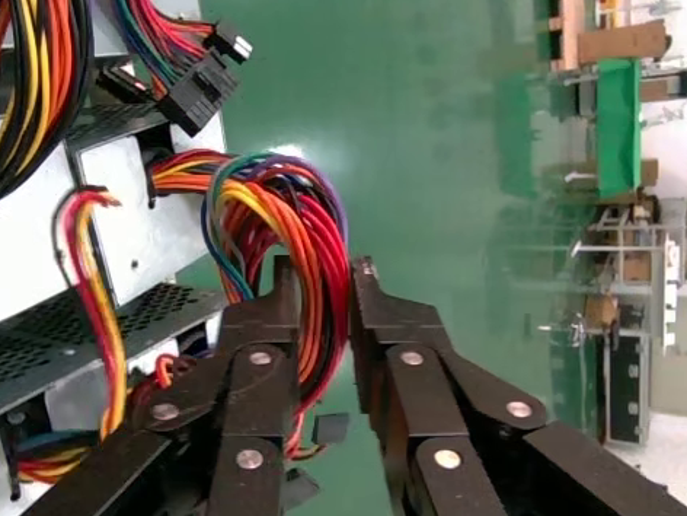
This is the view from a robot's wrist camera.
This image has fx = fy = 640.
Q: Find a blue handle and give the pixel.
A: No blue handle visible
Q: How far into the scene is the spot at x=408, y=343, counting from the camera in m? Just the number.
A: 0.121
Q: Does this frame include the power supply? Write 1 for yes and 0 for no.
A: 1
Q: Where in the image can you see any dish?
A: Dish not visible
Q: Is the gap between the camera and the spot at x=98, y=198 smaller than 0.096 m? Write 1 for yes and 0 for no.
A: 0
